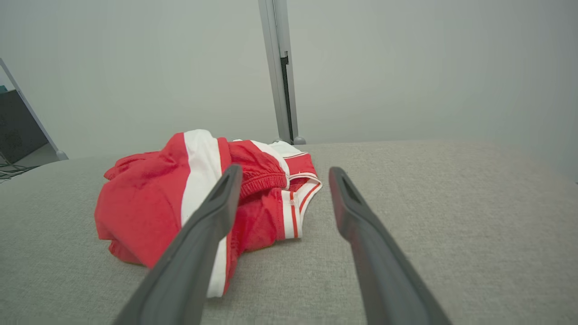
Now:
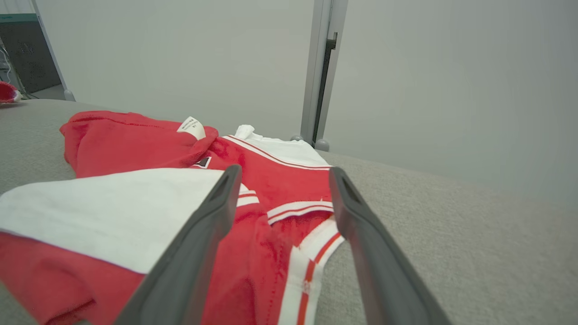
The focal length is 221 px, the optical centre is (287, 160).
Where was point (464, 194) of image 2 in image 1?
[397, 148]
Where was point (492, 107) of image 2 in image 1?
[419, 80]
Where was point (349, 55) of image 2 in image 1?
[301, 66]
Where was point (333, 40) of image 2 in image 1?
[285, 57]
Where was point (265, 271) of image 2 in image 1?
[276, 205]
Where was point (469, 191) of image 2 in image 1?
[401, 145]
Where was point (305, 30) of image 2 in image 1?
[262, 54]
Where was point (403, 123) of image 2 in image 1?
[357, 108]
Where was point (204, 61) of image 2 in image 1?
[183, 96]
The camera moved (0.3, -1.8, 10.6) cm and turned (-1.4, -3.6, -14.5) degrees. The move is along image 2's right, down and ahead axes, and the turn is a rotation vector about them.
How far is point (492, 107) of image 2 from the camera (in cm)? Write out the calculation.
In image 1: (419, 80)
Lens distortion: too large to triangulate
Estimated depth: about 43.5 cm
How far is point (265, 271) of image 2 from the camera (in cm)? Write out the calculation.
In image 1: (276, 205)
Lens distortion: small
Without the rotation = (276, 205) rotated by (1.4, 3.6, 14.5) degrees = (280, 197)
Parallax in y = 197 - 271 = -74 px
Pixels from centre = 197 - 160 = 37 px
Depth = (focal length * move down - pixels from centre * move ahead) / parallax = (221 * (-1.8) - 37 * 10.6) / (-74) = (-397.8 - 392.2) / (-74) = -790 / (-74) = 10.7 cm
